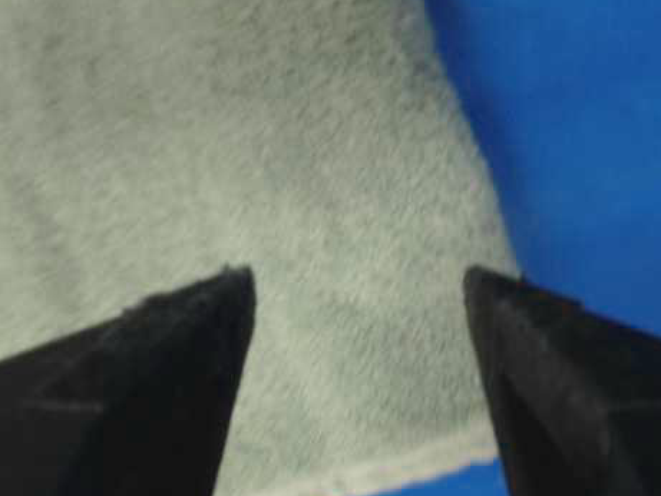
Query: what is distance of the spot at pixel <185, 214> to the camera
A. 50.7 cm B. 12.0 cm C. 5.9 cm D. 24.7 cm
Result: D
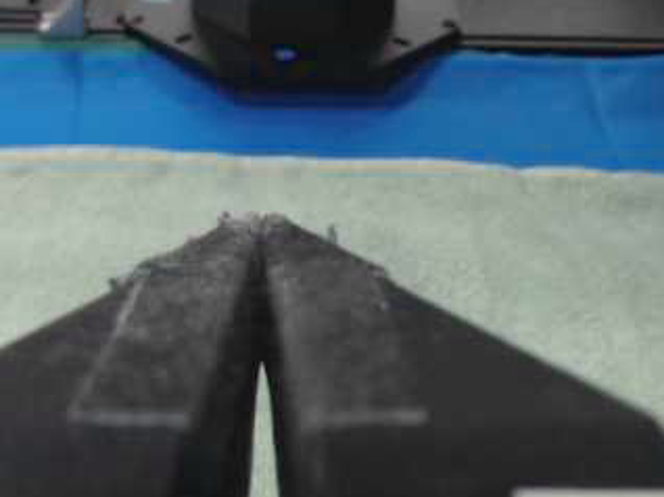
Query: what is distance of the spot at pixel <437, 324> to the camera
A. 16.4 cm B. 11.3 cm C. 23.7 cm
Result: B
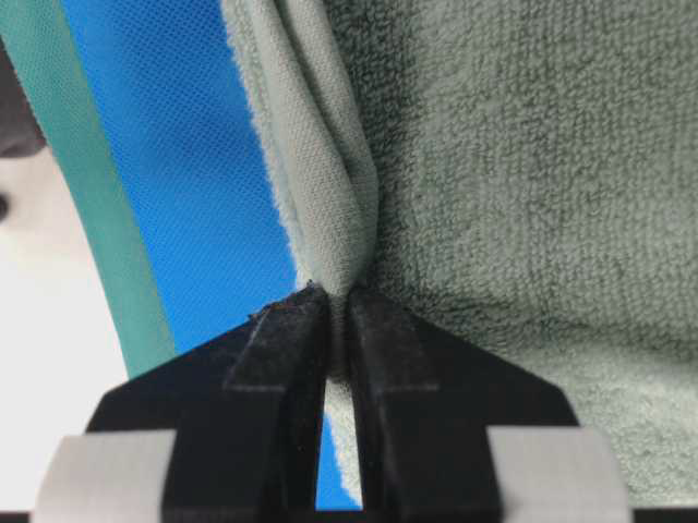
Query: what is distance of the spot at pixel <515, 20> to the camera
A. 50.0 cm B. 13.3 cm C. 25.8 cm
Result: B
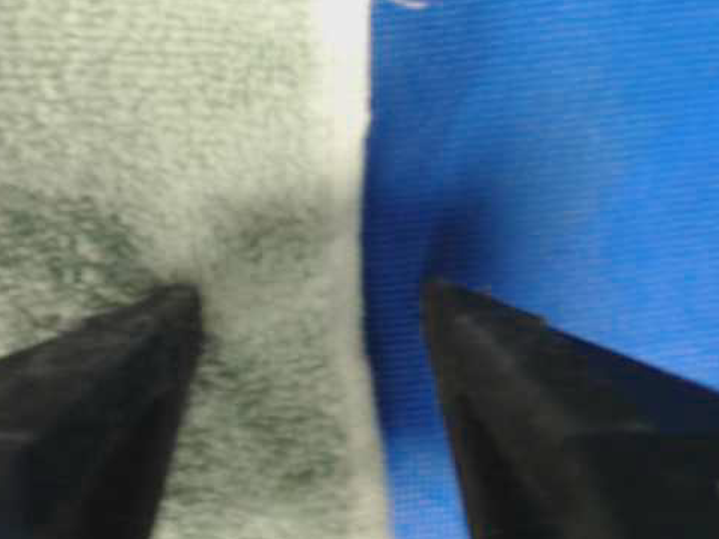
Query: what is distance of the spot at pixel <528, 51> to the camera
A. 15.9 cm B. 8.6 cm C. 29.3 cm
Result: A
